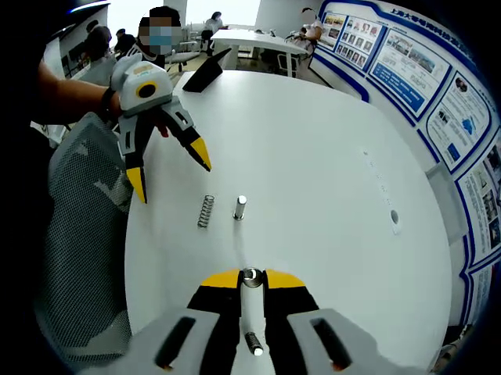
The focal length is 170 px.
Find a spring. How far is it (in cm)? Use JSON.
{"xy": [207, 203], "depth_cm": 25.3}
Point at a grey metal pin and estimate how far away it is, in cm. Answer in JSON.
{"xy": [240, 201], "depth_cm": 20.6}
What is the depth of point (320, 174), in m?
0.33
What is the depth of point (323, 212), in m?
0.29
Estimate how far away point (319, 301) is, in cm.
20.5
